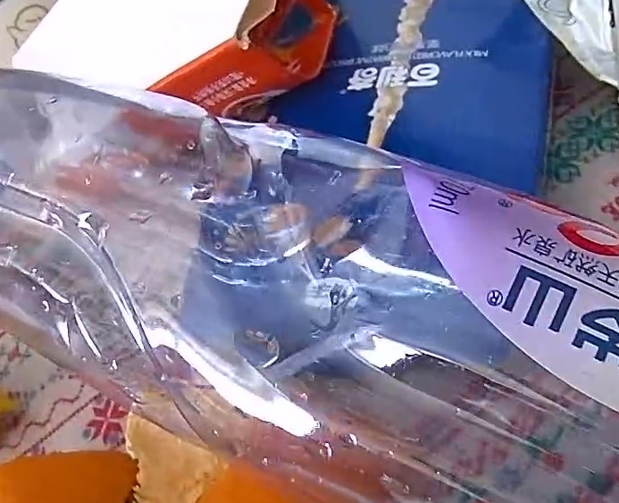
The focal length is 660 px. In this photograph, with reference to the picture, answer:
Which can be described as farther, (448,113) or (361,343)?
(448,113)

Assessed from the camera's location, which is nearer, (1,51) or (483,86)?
(483,86)

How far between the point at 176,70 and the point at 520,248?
0.464 feet

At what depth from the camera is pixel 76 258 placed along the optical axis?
0.09 meters

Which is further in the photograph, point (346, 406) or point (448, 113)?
point (448, 113)

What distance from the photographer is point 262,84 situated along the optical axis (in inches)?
7.52

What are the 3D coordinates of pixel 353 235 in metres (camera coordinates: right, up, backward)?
(0.005, 0.002, -0.077)

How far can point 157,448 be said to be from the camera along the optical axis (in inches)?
5.75

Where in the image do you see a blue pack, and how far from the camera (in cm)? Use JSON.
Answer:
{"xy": [440, 68], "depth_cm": 18.4}

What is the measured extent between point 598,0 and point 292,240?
0.414 feet

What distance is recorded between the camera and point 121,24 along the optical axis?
0.20 m

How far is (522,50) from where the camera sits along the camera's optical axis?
177 millimetres

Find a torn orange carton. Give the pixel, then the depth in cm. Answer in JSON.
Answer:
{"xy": [253, 41], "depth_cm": 18.0}

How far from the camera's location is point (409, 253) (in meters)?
0.07

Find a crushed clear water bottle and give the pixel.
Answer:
[431,354]

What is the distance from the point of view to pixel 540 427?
6.2cm

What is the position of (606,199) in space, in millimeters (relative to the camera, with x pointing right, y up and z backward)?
(79, 17, -167)

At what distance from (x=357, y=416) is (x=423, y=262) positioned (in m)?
0.02

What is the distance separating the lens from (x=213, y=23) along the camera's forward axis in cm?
18.1
